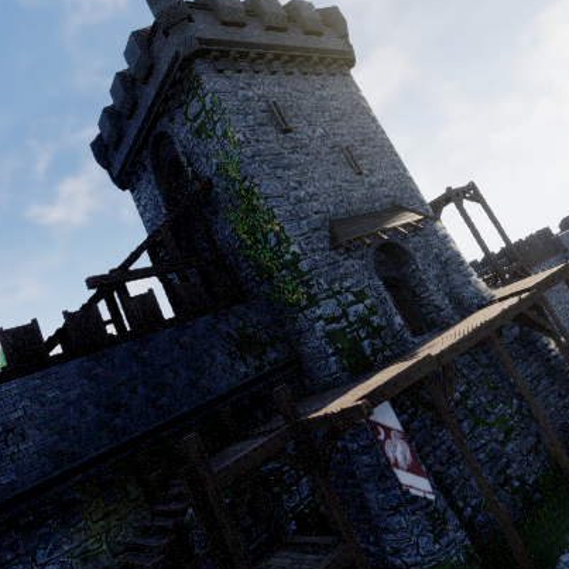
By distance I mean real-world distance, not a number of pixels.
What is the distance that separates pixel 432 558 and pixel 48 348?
41.1ft

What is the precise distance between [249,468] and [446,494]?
23.2 feet

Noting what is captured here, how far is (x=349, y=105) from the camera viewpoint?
22297 millimetres

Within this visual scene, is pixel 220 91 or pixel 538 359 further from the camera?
pixel 538 359

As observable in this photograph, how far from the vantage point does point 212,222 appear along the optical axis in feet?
63.5

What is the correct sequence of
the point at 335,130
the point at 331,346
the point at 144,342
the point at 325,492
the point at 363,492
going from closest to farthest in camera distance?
the point at 325,492, the point at 144,342, the point at 363,492, the point at 331,346, the point at 335,130

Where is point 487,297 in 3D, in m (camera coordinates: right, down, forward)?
(8.80, 0.42, 20.99)

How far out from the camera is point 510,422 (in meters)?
18.0

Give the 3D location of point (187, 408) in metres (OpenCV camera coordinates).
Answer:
(-3.02, 3.70, 13.81)

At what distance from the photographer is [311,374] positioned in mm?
17204

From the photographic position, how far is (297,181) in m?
18.0

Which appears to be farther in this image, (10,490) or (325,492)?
(325,492)

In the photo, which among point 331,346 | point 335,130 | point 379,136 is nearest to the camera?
point 331,346

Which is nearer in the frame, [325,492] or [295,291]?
[325,492]

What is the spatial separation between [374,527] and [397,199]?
43.8 feet

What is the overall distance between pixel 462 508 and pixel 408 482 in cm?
405

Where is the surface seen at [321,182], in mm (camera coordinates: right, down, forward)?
(1450, -4326, 18787)

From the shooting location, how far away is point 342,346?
16.1 m

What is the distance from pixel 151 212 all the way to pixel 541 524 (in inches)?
793

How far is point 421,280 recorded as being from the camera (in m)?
20.3

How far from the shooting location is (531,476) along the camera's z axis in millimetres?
16978

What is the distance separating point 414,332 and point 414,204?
240 inches

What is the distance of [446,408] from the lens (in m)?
13.3
